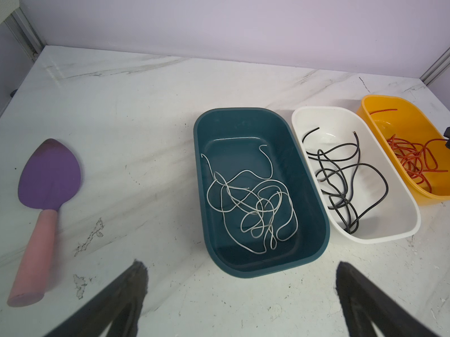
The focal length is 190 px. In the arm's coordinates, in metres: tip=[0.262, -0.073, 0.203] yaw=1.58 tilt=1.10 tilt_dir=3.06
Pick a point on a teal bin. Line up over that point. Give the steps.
Teal bin: at (270, 268)
Going straight down, the gripper lands at: (217, 298)
Offset right in the picture: about 0.053 m
Offset up in the picture: about 0.023 m
Picture right, in the arm's axes = (cos(yaw), sin(yaw)) = (cos(1.58), sin(1.58)) = (-0.009, 1.000)
Picture up, in the arm's axes = (-sin(yaw), cos(yaw)) = (-1.000, -0.009)
Move = offset right * picture right + offset up * picture up = 0.053 * (-0.009, 1.000) + 0.023 * (-1.000, -0.009) = (-0.023, 0.053) m
Target = tip + move = (0.262, -0.073) + (-0.023, 0.053) = (0.239, -0.020) m
Distance to move = sqrt((-0.023)^2 + 0.053^2) = 0.058 m
Lined up to begin with (within 0.02 m)? 0.058 >= 0.02, so no
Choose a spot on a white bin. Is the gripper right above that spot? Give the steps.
White bin: at (323, 108)
Going straight down, the gripper lands at: (217, 298)
Offset right in the picture: about 0.188 m
Offset up in the picture: about 0.296 m
Picture right, in the arm's axes = (cos(yaw), sin(yaw)) = (cos(1.58), sin(1.58)) = (-0.009, 1.000)
Picture up, in the arm's axes = (-sin(yaw), cos(yaw)) = (-1.000, -0.009)
Move = offset right * picture right + offset up * picture up = 0.188 * (-0.009, 1.000) + 0.296 * (-1.000, -0.009) = (-0.298, 0.185) m
Target = tip + move = (0.262, -0.073) + (-0.298, 0.185) = (-0.036, 0.112) m
Distance to move = sqrt((-0.298)^2 + 0.185^2) = 0.351 m
Lined up (within 0.02 m)? 0.351 >= 0.02, so no
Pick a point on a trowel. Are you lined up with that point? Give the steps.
Trowel: at (48, 180)
Going straight down, the gripper lands at: (217, 298)
Offset right in the picture: about -0.250 m
Offset up in the picture: about 0.130 m
Picture right, in the arm's axes = (cos(yaw), sin(yaw)) = (cos(1.58), sin(1.58)) = (-0.009, 1.000)
Picture up, in the arm's axes = (-sin(yaw), cos(yaw)) = (-1.000, -0.009)
Move = offset right * picture right + offset up * picture up = -0.250 * (-0.009, 1.000) + 0.130 * (-1.000, -0.009) = (-0.128, -0.251) m
Target = tip + move = (0.262, -0.073) + (-0.128, -0.251) = (0.134, -0.324) m
Distance to move = sqrt((-0.128)^2 + (-0.251)^2) = 0.282 m
Lined up (within 0.02 m)? 0.282 >= 0.02, so no
